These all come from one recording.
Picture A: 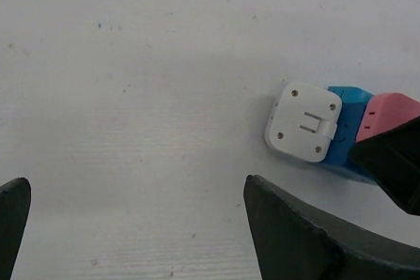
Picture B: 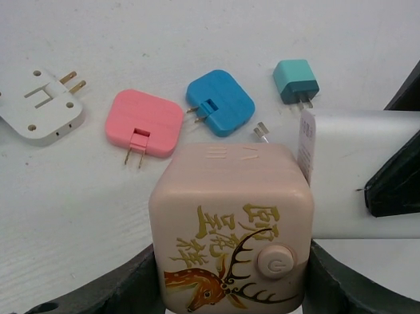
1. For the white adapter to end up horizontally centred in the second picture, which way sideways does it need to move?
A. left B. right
B
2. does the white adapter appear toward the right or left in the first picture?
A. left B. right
B
